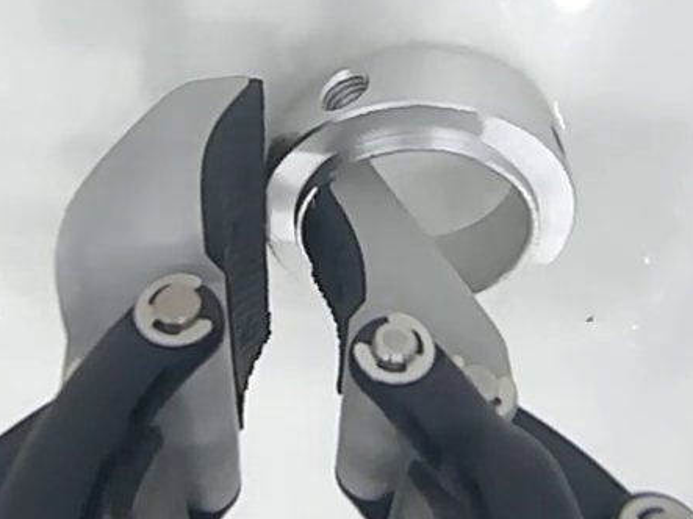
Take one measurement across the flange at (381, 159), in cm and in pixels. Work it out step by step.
Real span ≈ 4.6 cm
Edges: (271, 148), (571, 180)
Span in pixels = √((571 − 271)² + (180 − 148)²) = 302 px
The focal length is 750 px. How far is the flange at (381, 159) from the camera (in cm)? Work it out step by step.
Depth = focal length × real span / span in pixels = 750 × 4.6 / 302 = 11.4 cm
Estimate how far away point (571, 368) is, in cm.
16.7
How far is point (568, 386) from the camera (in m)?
0.17
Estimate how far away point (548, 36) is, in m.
0.11
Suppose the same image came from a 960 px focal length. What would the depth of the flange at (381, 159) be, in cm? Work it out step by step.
Depth = focal length × real span / span in pixels = 960 × 4.6 / 302 = 14.6 cm
